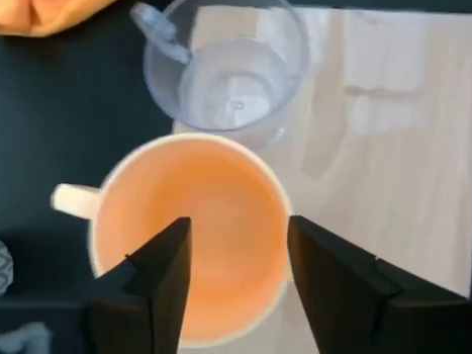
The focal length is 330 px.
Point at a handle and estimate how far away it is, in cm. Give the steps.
Pixel: (77, 198)
Opposite edges: (72, 214), (79, 185)
Apparent size = sqrt((79 - 72)^2 + (214 - 185)^2) = 30 px
True size ≈ 1.5 cm
Distance from the camera = focal length * true size / apparent size = 330 * 1.5 / 30 = 16.5 cm
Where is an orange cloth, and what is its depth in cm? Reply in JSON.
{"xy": [27, 13], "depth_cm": 30.4}
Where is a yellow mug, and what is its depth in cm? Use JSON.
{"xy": [191, 175], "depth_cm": 16.2}
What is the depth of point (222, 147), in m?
0.14
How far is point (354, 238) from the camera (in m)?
0.21
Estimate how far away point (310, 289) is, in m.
0.09
